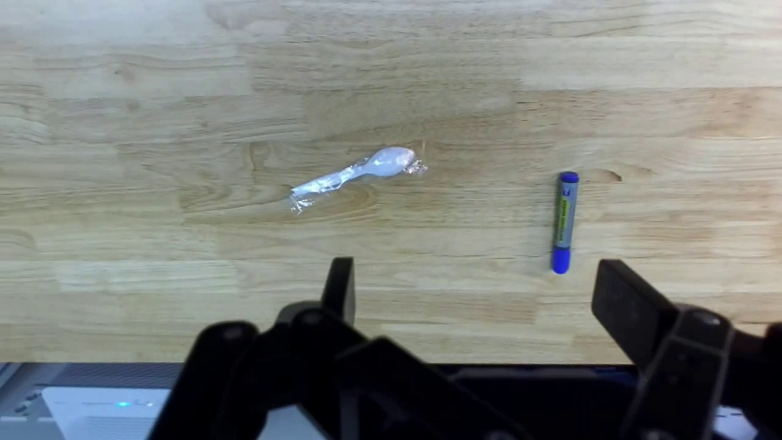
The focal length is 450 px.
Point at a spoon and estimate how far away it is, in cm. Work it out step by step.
Position in the image: (392, 159)
Edges: (307, 182), (414, 155)
Apparent size = sqrt((414 - 307)^2 + (182 - 155)^2) = 110 px
Physical size: about 12.8 cm
Distance from the camera = focal length * physical size / apparent size = 450 * 12.8 / 110 = 52.4 cm
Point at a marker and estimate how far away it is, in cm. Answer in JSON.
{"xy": [569, 178], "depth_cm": 49.5}
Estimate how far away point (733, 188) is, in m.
0.51
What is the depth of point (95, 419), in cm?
87.0
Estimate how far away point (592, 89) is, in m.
0.47
